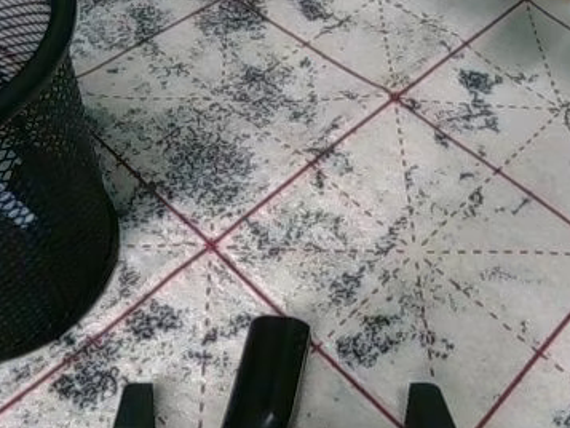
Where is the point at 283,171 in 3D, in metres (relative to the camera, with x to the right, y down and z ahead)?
(-0.001, -0.016, 0.238)

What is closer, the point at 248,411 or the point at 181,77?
the point at 248,411

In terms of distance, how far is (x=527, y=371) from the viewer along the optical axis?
0.200m

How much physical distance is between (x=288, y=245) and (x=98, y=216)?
0.066 meters

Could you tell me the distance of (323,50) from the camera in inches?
10.94

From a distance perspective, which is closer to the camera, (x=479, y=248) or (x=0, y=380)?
(x=0, y=380)

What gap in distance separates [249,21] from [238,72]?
0.035 meters

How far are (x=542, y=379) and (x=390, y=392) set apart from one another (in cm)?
4.8

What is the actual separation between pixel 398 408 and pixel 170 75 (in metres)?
0.160

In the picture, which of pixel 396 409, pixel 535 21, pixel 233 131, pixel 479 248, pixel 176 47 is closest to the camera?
pixel 396 409

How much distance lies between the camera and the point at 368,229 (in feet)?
0.740

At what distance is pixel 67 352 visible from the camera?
0.193m

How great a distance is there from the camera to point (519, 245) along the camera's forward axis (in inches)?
8.91

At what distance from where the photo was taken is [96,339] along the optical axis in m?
0.196

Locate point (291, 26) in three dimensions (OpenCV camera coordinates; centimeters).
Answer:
(0.3, -8.6, 28.6)

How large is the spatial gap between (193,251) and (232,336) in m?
0.034

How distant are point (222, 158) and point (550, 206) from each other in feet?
0.403

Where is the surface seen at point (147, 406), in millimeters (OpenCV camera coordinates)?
(-33, 46, 150)

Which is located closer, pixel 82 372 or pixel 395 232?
pixel 82 372

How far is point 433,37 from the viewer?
0.287m

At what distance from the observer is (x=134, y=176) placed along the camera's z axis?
23.2 cm

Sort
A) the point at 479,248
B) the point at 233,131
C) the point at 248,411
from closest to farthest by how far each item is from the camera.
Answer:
the point at 248,411 → the point at 479,248 → the point at 233,131

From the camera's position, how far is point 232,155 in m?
0.241
